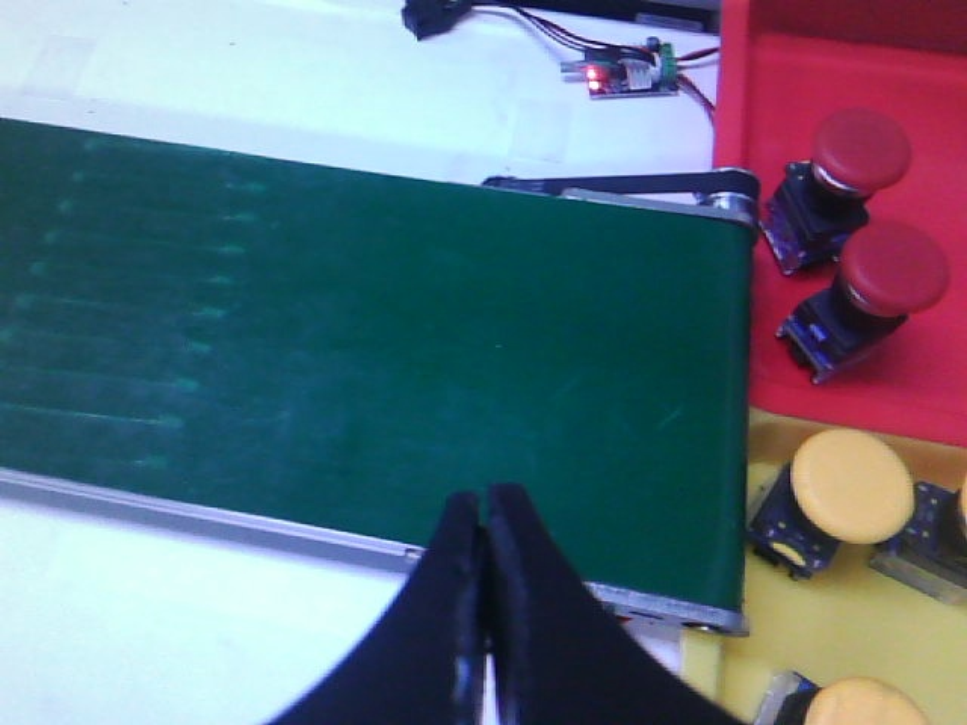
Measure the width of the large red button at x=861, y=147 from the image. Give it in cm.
3.7 cm
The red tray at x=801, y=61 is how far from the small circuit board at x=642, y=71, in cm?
8.9 cm
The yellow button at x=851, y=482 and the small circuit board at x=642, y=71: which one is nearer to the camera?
the yellow button
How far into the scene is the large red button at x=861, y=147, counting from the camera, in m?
0.300 m
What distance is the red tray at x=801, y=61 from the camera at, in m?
0.417 m
